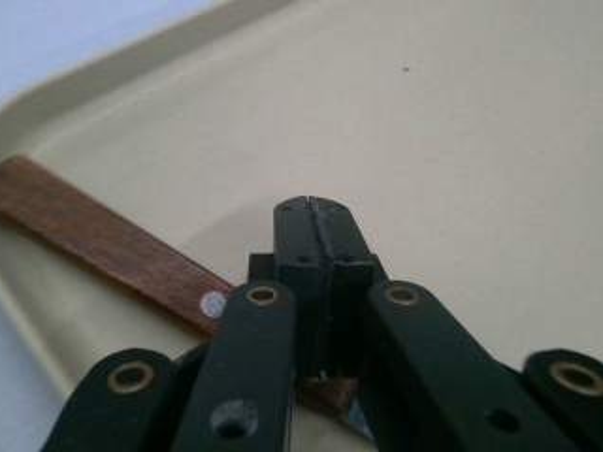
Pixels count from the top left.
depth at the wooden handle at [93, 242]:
0.091 meters
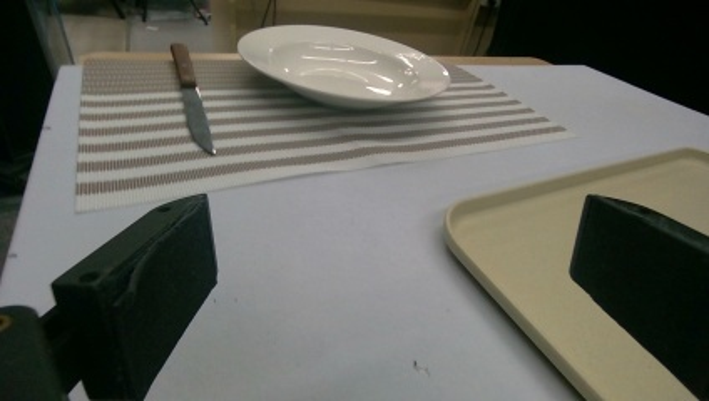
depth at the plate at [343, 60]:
0.422 meters
